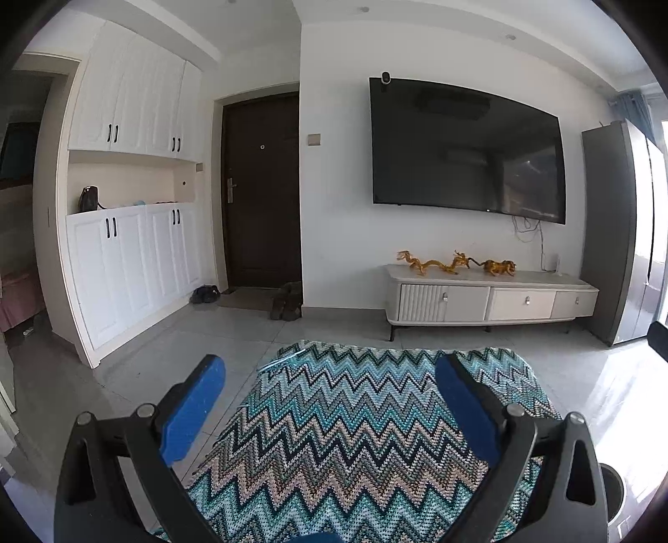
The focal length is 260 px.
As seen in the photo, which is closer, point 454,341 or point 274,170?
point 454,341

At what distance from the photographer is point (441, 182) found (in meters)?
1.438

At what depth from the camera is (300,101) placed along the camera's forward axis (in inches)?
58.26

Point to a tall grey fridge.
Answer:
(614, 234)

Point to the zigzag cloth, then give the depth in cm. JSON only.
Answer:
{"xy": [355, 422], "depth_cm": 37.4}

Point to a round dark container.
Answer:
(611, 489)

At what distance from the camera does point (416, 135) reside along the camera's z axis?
1368 mm

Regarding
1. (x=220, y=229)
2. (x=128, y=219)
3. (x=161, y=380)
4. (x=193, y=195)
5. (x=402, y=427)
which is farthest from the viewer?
(x=220, y=229)

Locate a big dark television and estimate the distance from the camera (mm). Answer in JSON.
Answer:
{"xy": [468, 146], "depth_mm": 1335}

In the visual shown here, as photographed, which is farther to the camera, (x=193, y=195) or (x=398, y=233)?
(x=193, y=195)

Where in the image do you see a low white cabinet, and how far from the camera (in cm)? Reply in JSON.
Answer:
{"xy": [489, 299], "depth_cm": 136.5}

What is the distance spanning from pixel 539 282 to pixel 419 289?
0.920 meters

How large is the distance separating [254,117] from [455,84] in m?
1.851

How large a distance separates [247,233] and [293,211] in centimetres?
53.5

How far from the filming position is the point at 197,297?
7.165ft

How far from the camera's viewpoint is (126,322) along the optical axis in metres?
1.386

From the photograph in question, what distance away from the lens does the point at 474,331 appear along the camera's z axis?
1527 millimetres

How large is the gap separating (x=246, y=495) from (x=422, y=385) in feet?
1.224

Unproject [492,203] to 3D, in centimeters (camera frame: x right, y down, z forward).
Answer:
(109.4, -52.8, 142.0)

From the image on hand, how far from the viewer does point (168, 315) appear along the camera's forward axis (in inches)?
73.22

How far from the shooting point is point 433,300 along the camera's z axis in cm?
141.4

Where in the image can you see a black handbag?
[89,199]

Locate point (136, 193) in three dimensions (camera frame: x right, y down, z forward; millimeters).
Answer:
(-1579, -717, 1558)
